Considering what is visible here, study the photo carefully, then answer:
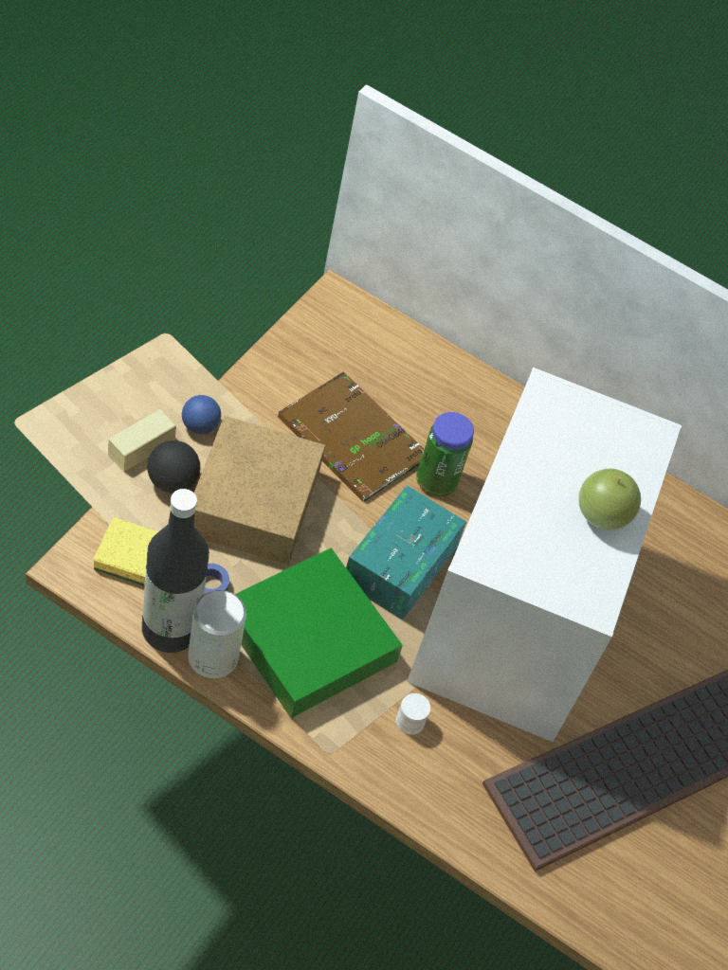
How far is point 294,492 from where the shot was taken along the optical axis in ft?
7.122

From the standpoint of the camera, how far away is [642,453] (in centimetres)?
202.5

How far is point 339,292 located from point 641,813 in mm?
942

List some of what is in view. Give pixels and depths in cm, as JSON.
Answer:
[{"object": "bottle", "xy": [174, 577], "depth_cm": 192.3}, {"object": "box", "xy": [405, 551], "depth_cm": 214.2}]

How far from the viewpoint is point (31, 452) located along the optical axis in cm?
335.0

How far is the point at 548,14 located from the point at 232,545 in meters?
2.784

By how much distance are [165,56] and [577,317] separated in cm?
220.6

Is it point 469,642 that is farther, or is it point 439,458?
point 439,458

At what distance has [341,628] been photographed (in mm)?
2080

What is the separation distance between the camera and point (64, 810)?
2907 mm

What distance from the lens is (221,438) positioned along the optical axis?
7.233 feet

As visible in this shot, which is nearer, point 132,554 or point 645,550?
point 132,554

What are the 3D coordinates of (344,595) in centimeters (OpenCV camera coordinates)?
(-2.6, 14.7, 211.0)

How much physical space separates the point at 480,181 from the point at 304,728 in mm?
795

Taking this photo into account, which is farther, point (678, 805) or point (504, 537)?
point (678, 805)

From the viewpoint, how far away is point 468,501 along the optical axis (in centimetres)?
229.0

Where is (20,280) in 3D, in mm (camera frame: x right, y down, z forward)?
(-785, -467, 3616)

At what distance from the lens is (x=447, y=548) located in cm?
216.9
